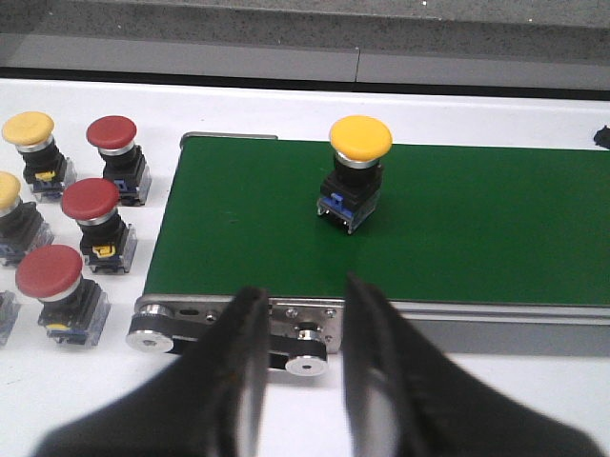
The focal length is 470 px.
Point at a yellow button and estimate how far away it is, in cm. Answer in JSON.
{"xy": [360, 137], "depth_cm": 27.6}
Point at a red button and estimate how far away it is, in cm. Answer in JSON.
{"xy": [48, 271], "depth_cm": 29.0}
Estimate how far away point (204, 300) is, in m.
0.284
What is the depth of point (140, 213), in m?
0.418
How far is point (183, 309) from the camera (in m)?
0.286
